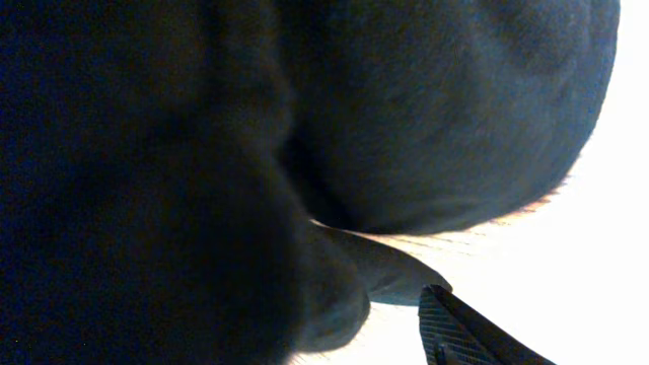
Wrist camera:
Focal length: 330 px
Q1. What distance separates the spot at (582, 319) from the camera?
a) 29.9 cm
b) 98.2 cm
c) 16.5 cm
d) 54.2 cm
A1. c) 16.5 cm

Q2. What's the z-distance of the spot at (441, 318) from the camera?
a) 15.6 cm
b) 4.1 cm
c) 2.1 cm
d) 8.0 cm
A2. d) 8.0 cm

Q3. Which is further into the scene, the spot at (473, 273) or the spot at (615, 283)?
a) the spot at (473, 273)
b) the spot at (615, 283)
A3. a) the spot at (473, 273)

Q4. Identify whichever of the spot at (470, 326) and the spot at (538, 261) lies farther from the camera.
a) the spot at (470, 326)
b) the spot at (538, 261)
A4. b) the spot at (538, 261)

Q5. What is the distance between the spot at (441, 318) and the spot at (538, 261), measured point to point?
a) 20.3 cm
b) 13.8 cm
A5. b) 13.8 cm

Q6. How far away does the spot at (531, 297) sit from the point where this was shot?
a) 8.7 cm
b) 4.2 cm
c) 18.0 cm
A6. c) 18.0 cm

Q7. What is the direct line distance between the spot at (531, 297) and the spot at (473, 273)?
a) 3.2 cm
b) 1.7 cm
A7. a) 3.2 cm

